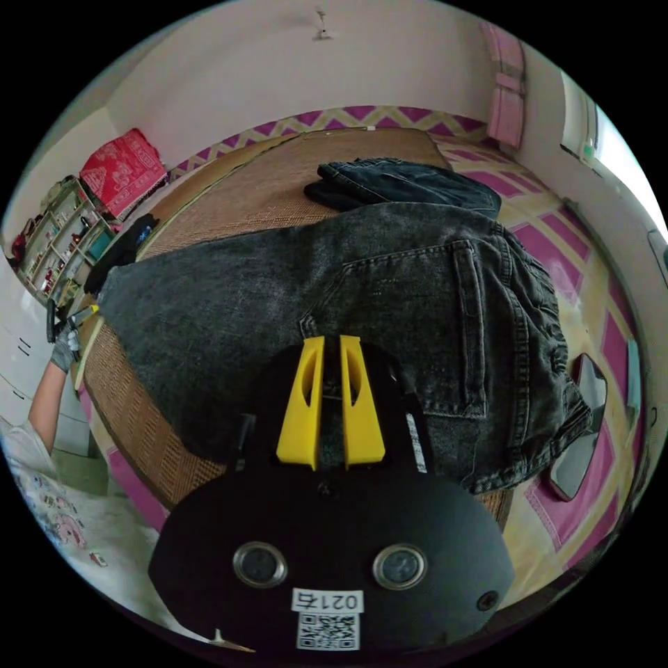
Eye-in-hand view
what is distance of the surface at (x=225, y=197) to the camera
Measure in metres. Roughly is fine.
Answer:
0.56
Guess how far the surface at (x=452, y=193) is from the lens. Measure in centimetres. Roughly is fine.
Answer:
30
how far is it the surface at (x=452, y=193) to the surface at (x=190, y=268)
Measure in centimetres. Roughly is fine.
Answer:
59
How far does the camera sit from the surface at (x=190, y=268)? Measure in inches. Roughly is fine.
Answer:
14
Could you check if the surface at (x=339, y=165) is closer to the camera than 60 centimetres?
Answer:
yes
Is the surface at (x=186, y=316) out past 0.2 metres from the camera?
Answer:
yes
